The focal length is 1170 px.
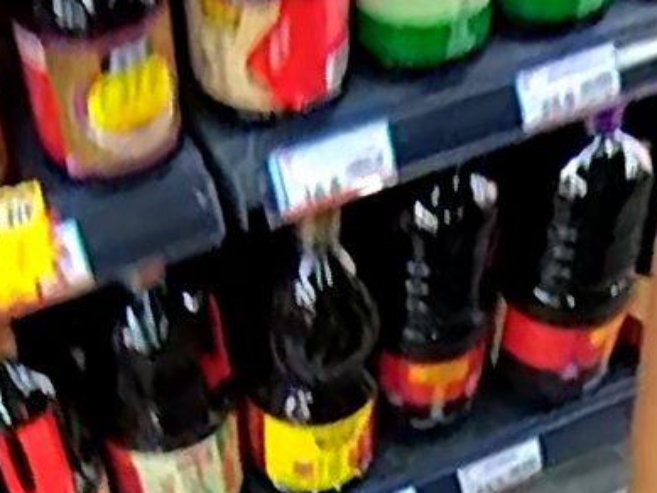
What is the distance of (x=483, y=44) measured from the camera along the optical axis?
751mm

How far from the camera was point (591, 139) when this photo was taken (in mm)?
837

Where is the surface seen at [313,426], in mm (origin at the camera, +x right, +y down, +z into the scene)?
(-11, 132, 857)

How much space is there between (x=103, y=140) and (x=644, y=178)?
400 mm

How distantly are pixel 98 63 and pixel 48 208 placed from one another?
9.2 cm

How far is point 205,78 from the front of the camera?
69.7cm

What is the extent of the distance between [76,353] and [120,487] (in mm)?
107

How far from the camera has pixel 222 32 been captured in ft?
2.191

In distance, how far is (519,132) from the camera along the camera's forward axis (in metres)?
0.772

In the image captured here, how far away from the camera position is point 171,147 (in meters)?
0.685

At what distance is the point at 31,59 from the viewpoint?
2.048 feet

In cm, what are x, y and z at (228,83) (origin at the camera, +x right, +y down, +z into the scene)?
(-5.9, -9.5, 68.8)

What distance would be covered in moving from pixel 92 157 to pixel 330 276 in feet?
0.639

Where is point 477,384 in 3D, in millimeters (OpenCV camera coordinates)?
(120, 112, 952)

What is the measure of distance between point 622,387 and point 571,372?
0.090 meters

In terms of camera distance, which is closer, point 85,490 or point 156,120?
point 156,120

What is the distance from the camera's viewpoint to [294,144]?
0.708 m

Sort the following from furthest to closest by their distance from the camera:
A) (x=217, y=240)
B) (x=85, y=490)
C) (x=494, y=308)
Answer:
(x=494, y=308), (x=85, y=490), (x=217, y=240)

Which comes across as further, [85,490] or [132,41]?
[85,490]

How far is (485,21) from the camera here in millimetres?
739

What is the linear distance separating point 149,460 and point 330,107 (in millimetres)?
287

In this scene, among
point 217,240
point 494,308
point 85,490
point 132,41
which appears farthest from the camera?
point 494,308
